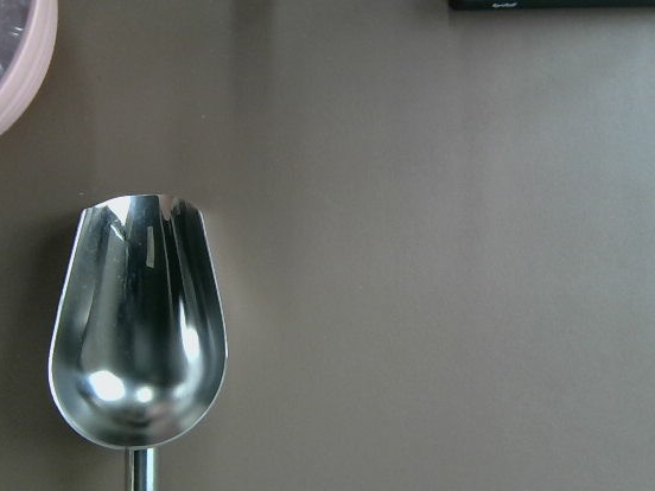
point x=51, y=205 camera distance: 33.9 cm
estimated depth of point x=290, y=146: 35.4 cm
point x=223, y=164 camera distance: 35.0 cm
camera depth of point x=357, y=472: 35.7 cm
